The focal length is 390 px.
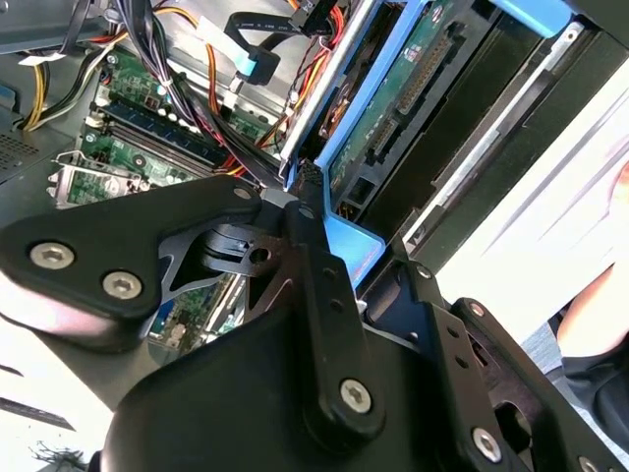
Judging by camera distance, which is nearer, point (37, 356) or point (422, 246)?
point (37, 356)

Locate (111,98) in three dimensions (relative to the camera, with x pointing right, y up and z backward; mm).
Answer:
(-166, 112, -320)

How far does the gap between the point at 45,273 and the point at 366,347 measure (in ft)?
0.183

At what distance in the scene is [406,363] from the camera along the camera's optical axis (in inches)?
3.36

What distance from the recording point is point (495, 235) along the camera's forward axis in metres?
0.406

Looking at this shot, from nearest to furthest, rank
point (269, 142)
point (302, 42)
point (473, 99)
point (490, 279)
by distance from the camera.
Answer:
point (473, 99) → point (269, 142) → point (302, 42) → point (490, 279)

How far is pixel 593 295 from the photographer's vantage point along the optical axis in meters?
0.447

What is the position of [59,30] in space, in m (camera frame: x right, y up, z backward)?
(-0.149, 0.119, -0.226)

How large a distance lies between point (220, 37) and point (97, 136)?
0.753 feet

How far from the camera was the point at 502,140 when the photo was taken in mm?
181

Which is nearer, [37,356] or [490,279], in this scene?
[37,356]

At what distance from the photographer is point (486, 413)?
0.073 metres

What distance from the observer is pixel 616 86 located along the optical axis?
0.331 metres

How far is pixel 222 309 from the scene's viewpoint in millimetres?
343

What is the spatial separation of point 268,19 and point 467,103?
0.112m

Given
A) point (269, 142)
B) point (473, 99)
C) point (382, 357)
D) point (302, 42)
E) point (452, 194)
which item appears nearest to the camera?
point (382, 357)

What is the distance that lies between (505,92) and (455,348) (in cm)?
13.5

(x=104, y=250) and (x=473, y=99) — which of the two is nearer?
(x=104, y=250)

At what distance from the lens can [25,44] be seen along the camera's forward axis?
20.3 cm

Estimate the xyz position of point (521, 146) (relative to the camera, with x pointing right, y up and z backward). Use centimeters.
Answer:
(9.6, 4.1, -17.9)

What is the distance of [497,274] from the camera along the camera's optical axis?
43.2 centimetres

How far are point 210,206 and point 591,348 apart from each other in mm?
571

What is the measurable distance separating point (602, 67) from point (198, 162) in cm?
28.0
